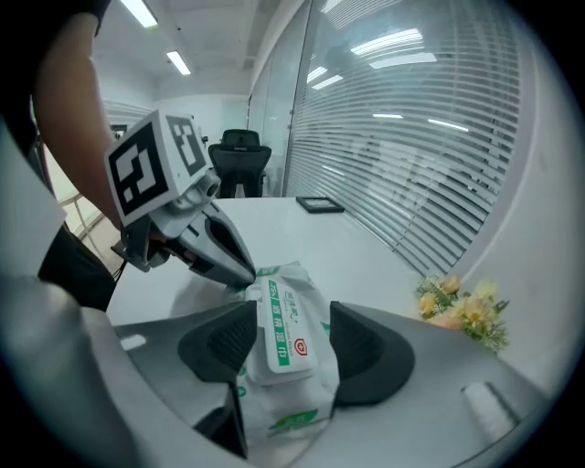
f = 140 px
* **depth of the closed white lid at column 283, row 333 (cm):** 11
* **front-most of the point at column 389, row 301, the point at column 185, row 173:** point at column 185, row 173
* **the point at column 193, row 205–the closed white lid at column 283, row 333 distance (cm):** 15
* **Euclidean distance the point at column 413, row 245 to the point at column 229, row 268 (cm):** 46
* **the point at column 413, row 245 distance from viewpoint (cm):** 33
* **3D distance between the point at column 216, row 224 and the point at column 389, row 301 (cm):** 32
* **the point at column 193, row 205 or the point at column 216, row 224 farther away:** point at column 216, row 224
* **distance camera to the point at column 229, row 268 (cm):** 13
